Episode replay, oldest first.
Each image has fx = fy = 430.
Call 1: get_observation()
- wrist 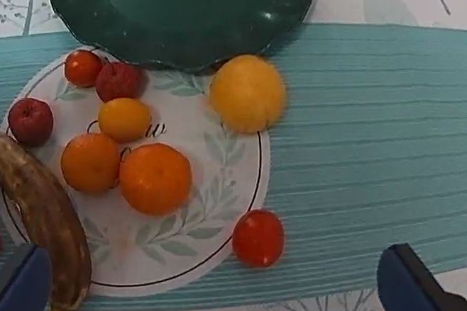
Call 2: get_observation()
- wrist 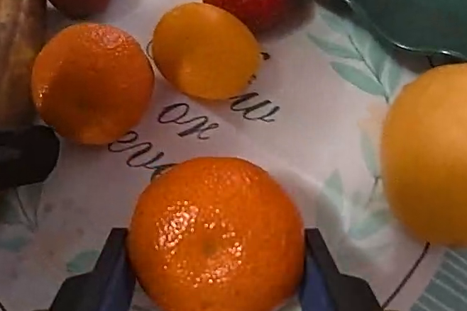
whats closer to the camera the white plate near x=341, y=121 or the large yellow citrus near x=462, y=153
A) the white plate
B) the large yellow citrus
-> B) the large yellow citrus
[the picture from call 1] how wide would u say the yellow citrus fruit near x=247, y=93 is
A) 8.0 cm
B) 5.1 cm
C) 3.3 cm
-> B) 5.1 cm
